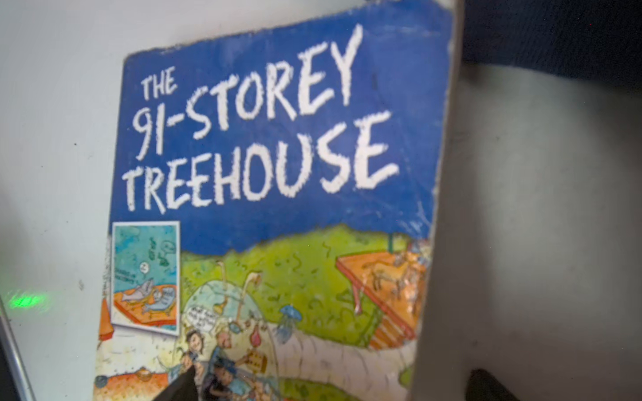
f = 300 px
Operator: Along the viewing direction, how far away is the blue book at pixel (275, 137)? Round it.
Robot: 9 cm
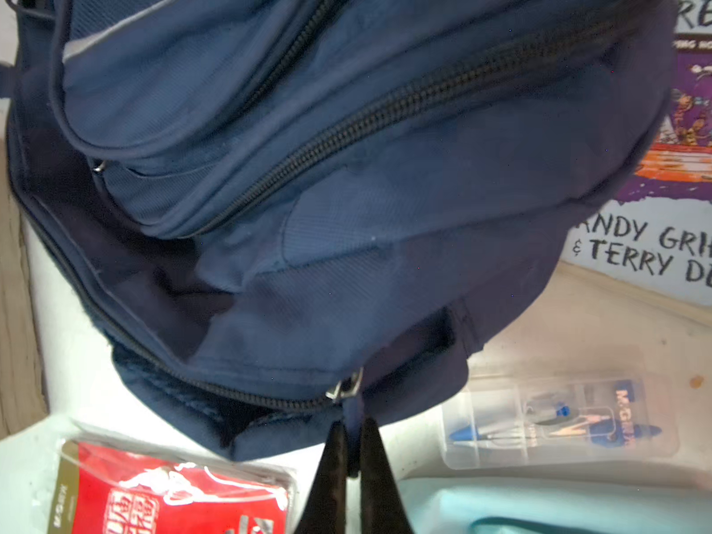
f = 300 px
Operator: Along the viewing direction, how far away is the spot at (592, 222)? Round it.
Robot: 17 cm
